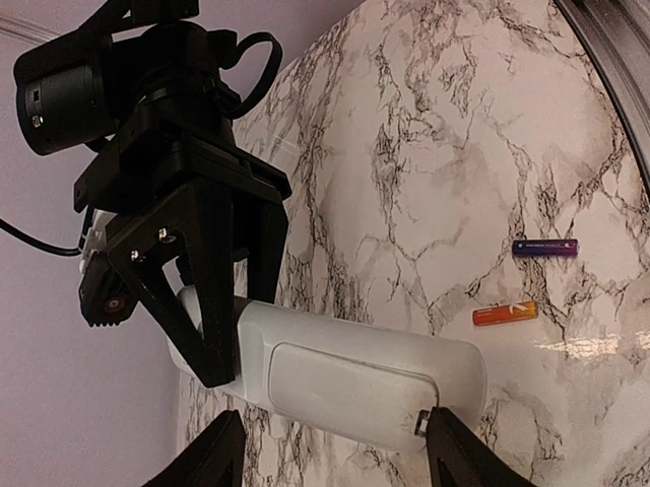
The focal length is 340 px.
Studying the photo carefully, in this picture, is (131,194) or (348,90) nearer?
(131,194)

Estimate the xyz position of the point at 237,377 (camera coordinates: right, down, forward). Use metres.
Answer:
(-0.038, 0.052, 0.129)

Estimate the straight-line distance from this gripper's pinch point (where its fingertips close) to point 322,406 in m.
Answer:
0.019

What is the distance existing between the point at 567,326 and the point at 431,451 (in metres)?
0.134

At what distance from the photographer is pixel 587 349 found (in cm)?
15.1

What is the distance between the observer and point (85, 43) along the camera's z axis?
0.130m

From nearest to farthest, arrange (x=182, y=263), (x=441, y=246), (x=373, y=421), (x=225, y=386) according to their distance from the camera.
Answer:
(x=373, y=421) < (x=225, y=386) < (x=182, y=263) < (x=441, y=246)

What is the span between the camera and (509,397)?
0.586 feet

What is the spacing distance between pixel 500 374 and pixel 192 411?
52.3cm

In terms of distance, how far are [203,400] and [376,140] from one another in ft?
1.519

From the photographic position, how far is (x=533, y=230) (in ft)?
0.644

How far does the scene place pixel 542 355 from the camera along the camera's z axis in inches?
6.74

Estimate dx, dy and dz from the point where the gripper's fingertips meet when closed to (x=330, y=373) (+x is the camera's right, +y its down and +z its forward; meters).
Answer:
(-0.001, -0.012, 0.017)

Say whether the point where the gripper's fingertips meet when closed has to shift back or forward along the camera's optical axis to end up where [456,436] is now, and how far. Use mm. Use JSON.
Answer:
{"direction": "back", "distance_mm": 21}

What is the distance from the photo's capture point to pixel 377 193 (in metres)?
0.319

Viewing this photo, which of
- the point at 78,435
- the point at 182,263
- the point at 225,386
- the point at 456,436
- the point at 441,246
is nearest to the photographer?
the point at 456,436

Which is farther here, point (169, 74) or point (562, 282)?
point (562, 282)

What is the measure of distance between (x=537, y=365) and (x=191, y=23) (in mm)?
290

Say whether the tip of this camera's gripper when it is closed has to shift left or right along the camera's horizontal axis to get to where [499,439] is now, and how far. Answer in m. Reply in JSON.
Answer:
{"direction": "right", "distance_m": 0.103}

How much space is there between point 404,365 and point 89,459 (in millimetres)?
700

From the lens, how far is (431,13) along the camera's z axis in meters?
0.326

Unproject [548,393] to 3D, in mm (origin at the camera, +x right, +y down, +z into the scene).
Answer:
(127, 83, 161)

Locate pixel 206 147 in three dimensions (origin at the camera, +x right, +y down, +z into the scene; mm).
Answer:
(-50, -41, 127)

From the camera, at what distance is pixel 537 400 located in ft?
0.539

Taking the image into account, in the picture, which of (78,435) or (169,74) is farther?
(78,435)

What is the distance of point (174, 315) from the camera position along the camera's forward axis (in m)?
0.132

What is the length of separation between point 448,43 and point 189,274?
323mm
